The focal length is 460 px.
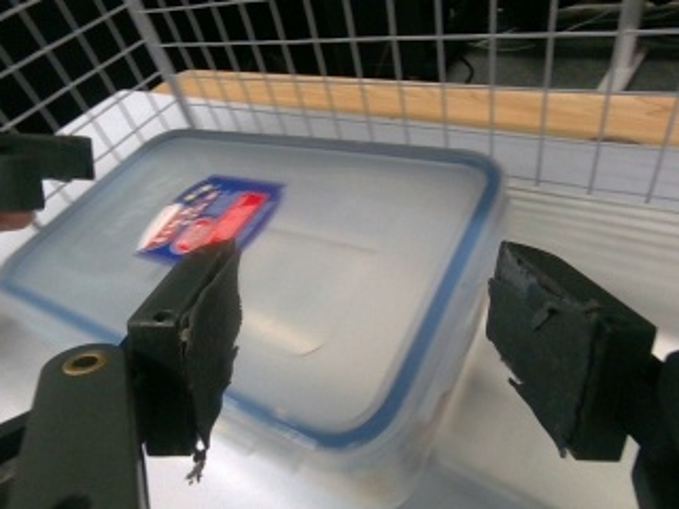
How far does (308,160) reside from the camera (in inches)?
7.86

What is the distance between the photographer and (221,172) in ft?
0.687

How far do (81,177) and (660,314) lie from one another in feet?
0.914

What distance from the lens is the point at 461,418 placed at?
6.97 inches

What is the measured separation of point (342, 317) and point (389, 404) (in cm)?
3.2

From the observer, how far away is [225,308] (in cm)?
8.6

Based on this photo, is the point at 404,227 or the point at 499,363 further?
the point at 499,363

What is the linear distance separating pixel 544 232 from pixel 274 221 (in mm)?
139

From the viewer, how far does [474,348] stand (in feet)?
0.643

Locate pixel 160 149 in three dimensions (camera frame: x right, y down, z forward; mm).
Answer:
(-95, -56, 241)

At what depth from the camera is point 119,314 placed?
16.1 centimetres

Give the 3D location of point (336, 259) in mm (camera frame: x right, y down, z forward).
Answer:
(-1, 2, 155)

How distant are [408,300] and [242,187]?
95 mm

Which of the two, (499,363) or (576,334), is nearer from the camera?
(576,334)

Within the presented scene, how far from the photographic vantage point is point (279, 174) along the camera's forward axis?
19.7cm

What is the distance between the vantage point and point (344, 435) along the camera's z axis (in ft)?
0.369

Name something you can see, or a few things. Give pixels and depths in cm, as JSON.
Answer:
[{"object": "container", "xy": [296, 287], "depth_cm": 15.1}]

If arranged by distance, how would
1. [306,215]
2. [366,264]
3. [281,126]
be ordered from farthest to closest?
[281,126]
[306,215]
[366,264]
